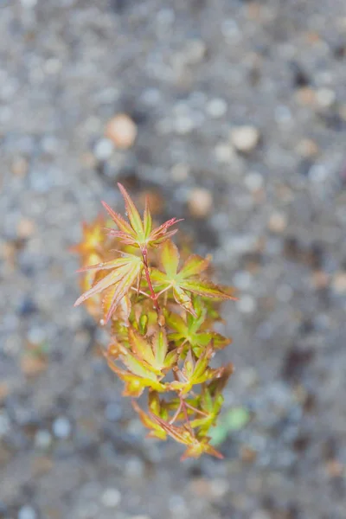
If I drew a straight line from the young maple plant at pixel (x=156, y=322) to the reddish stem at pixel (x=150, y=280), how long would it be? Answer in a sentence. It comes to 39 mm.
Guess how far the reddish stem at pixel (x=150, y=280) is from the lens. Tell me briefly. Looks like 383 mm.
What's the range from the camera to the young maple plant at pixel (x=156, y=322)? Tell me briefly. 415 mm from the camera.
